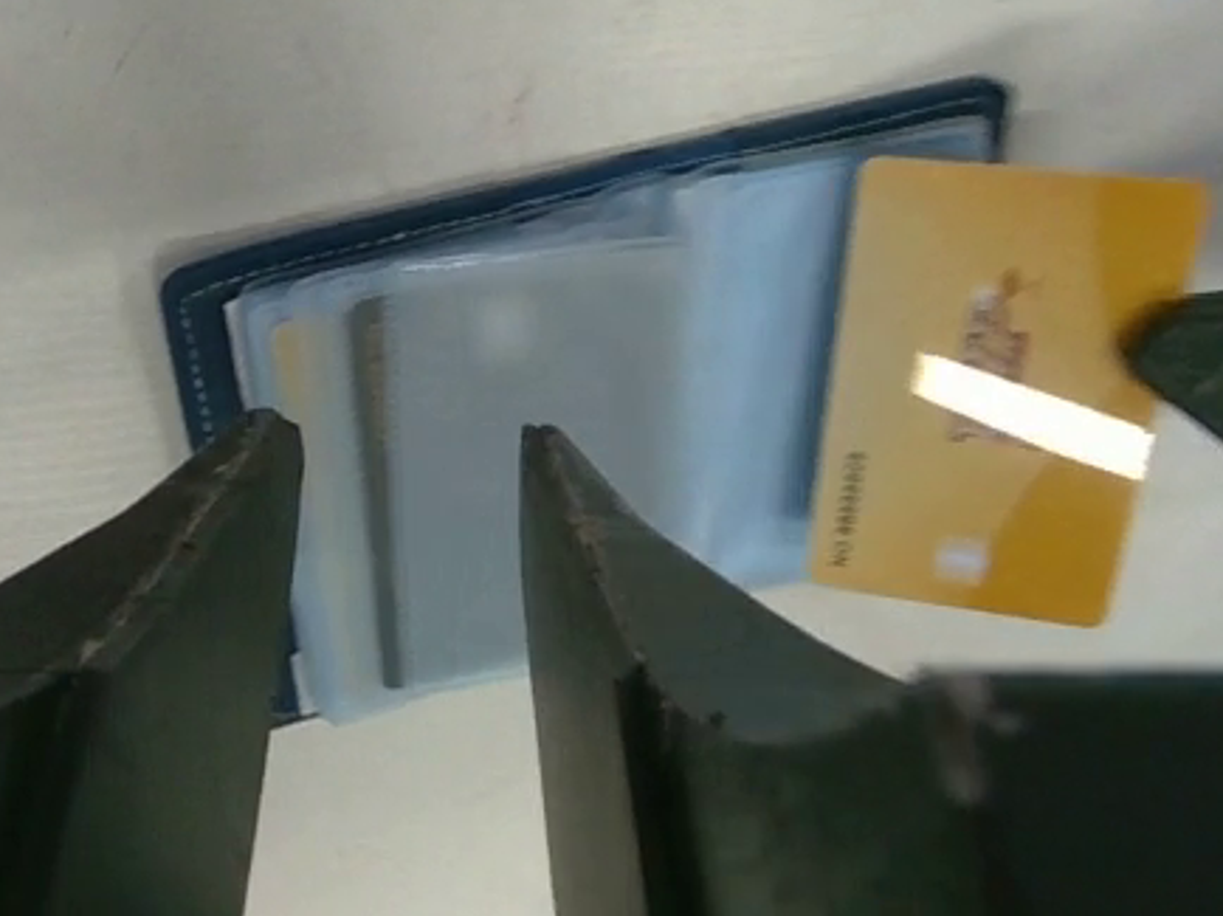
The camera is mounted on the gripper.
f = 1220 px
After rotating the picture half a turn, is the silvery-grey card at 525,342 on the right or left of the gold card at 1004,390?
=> right
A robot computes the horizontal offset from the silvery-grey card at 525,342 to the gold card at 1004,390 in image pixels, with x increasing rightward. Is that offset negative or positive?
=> positive
